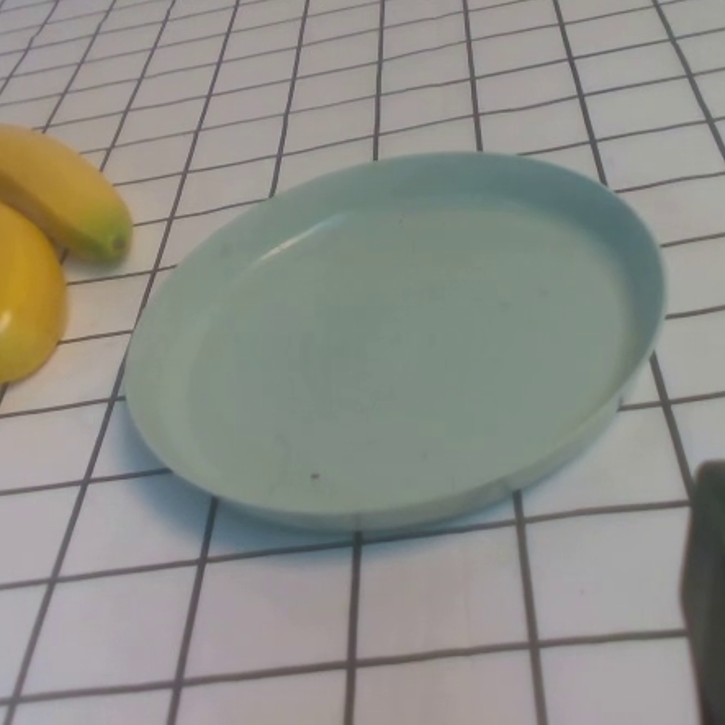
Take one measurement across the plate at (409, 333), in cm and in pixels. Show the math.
Real size ~ 18.0 cm
Opposite edges: (130, 410), (663, 276)
Size in pixels = sqrt((663 - 130)**2 + (410 - 276)**2) = 550 px
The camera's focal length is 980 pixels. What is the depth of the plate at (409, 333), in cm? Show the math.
Depth = focal length * real size / size in pixels = 980 * 18.0 / 550 = 32.1 cm
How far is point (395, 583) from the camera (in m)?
0.269
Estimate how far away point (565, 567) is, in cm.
26.2
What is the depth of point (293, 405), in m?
0.328
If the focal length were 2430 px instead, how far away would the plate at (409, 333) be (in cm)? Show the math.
Depth = focal length * real size / size in pixels = 2430 * 18.0 / 550 = 79.5 cm
